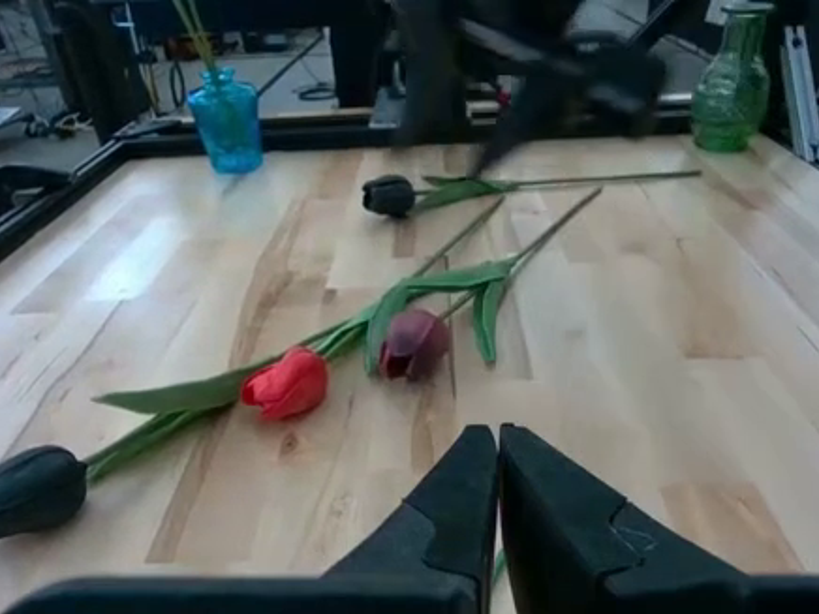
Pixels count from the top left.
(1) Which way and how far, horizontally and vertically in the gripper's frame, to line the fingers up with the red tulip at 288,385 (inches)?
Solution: 3.5 left / 2.8 down
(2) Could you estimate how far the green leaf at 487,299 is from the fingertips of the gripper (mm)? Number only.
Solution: 301
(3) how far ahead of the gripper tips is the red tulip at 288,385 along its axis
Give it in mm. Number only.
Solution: 186
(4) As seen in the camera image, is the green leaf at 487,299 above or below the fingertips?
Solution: above
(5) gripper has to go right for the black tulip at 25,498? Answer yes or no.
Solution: no
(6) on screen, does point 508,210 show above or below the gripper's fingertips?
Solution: above
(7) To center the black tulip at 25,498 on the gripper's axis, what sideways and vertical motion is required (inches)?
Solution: 7.2 left / 3.5 down
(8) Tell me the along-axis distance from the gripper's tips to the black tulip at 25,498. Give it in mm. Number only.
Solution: 115
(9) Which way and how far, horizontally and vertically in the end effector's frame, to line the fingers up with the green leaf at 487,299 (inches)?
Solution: 0.8 right / 2.2 down
